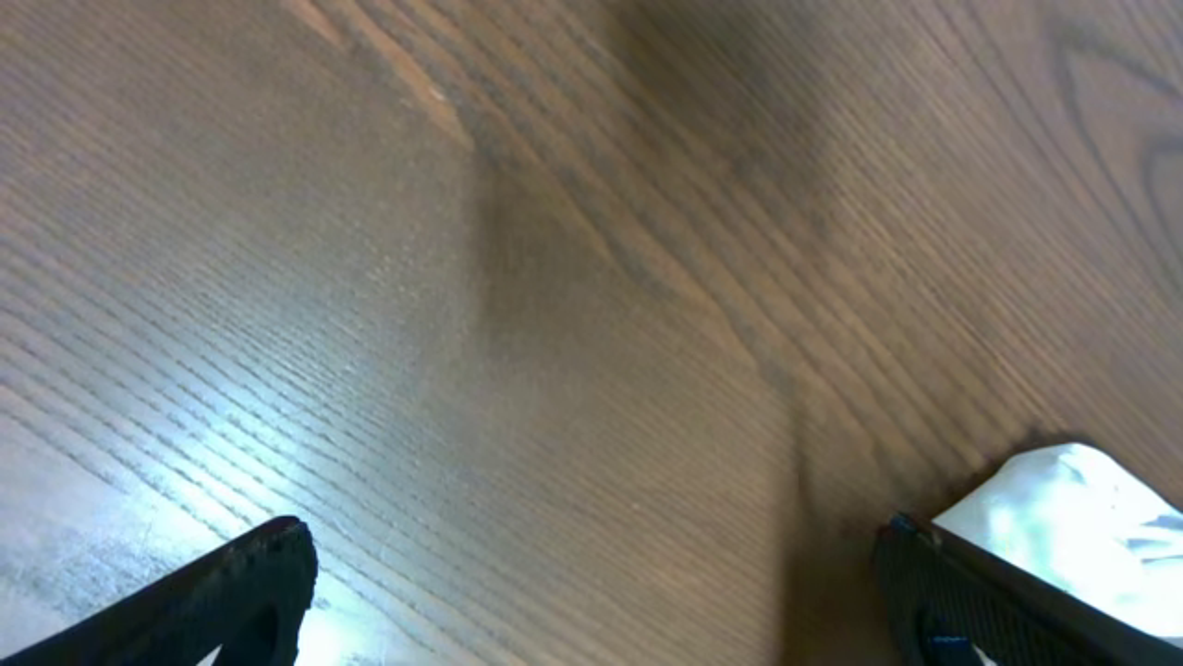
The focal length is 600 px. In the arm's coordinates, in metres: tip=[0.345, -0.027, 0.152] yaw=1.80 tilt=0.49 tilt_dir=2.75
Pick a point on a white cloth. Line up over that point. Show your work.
White cloth: pixel (1061, 515)
Where the gripper would land: (478, 392)
Offset right in the image ~ 0.304 m
Offset up in the image ~ -0.074 m
Image right, in the arm's axes = (cos(yaw), sin(yaw)) = (cos(1.80), sin(1.80)) = (-0.227, 0.974)
Image up, in the arm's axes = (-sin(yaw), cos(yaw)) = (-0.974, -0.227)
Move = offset right * image right + offset up * image up = 0.304 * (-0.227, 0.974) + (-0.074) * (-0.974, -0.227) = (0.003, 0.313) m
New position = tip + move = (0.345, -0.027) + (0.003, 0.313) = (0.348, 0.286) m
Distance to move = sqrt(0.003**2 + 0.313**2) = 0.313 m
Lined up already (within 0.02 m)? 0.313 >= 0.02, so no
